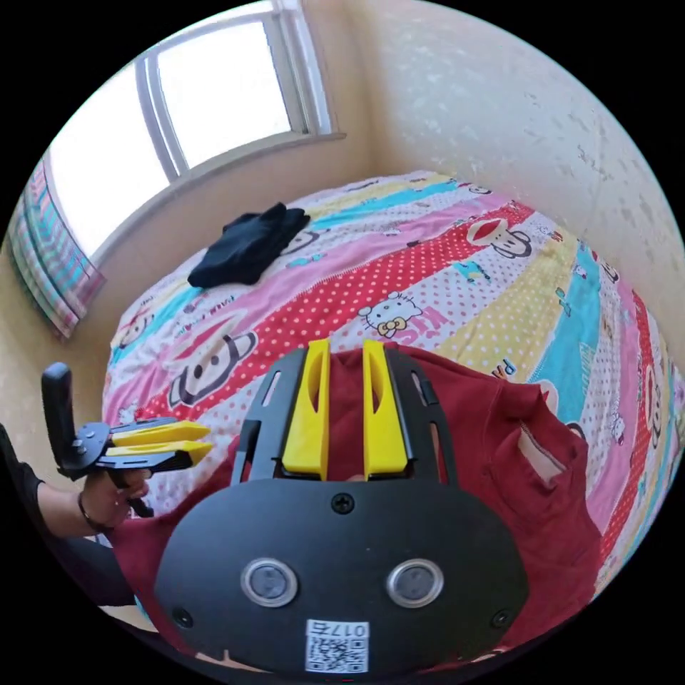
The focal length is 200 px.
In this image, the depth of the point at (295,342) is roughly 26.7cm.
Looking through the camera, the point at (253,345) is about 27.6cm away.
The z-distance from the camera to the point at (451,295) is 26.9cm.
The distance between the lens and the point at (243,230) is 43.6cm.
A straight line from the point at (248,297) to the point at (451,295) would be 36.0cm long.
